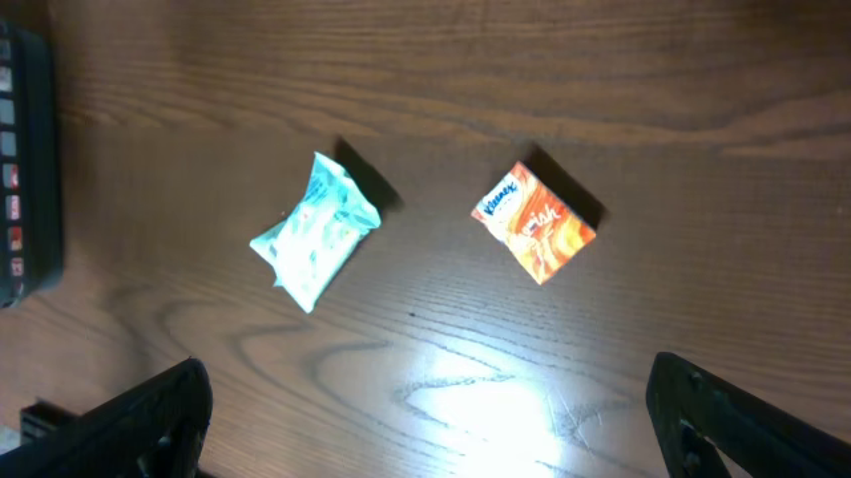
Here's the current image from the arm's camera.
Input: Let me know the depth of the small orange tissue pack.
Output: 0.294 meters.
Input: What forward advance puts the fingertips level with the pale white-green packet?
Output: 0.259 meters.
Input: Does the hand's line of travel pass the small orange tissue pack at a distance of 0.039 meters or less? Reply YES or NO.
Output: NO.
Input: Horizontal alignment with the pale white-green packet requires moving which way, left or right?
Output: Left.
